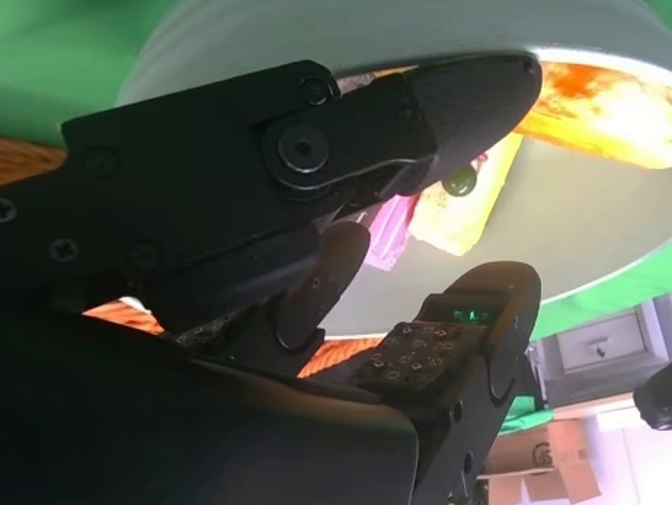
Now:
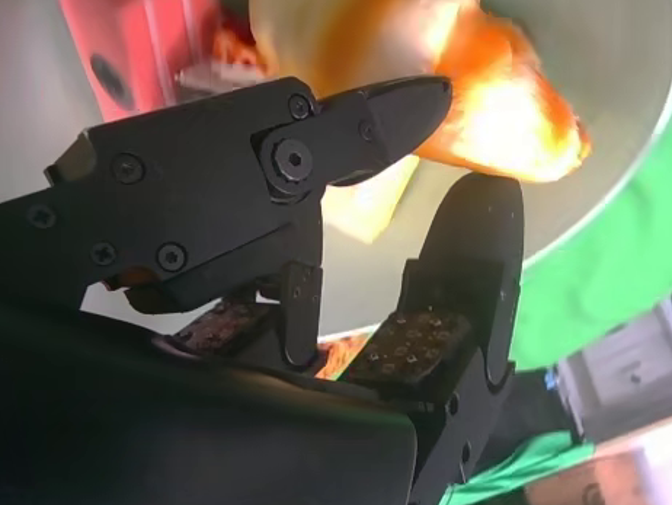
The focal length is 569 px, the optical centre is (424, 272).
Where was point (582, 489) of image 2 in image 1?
[533, 446]
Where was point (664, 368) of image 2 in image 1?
[629, 347]
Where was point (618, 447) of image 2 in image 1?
[573, 413]
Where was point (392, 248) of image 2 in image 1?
[443, 267]
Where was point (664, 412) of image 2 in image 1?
[621, 387]
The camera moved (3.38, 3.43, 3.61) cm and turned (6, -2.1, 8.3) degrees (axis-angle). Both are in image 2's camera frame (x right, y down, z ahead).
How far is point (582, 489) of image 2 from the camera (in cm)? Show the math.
Match in image 1: (533, 446)
Lens distortion: small
With the camera's turn undone = (533, 446) rotated by (-6, 2.1, -8.3) degrees = (589, 495)
Parallax in x = 589 - 582 = 7 px, too small to triangulate
Estimated depth: about 224.1 cm
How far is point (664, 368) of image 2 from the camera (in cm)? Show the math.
Match in image 1: (629, 347)
Lens distortion: small
With the camera's turn undone = (629, 347) rotated by (-6, 2.1, -8.3) degrees = (670, 377)
Parallax in y = 377 - 368 = 9 px, too small to triangulate
Estimated depth: about 206.5 cm
